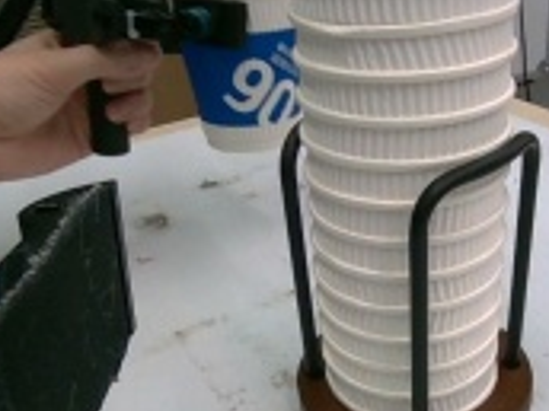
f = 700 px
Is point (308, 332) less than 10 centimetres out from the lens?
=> No
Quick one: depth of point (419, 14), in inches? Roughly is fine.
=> It's about 8 inches away.
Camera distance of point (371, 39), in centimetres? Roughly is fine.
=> It's about 21 centimetres away.
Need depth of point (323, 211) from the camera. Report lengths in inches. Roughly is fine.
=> About 10 inches from the camera.
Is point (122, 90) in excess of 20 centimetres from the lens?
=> Yes
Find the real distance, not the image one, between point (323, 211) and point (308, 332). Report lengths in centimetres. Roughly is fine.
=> ~7 centimetres
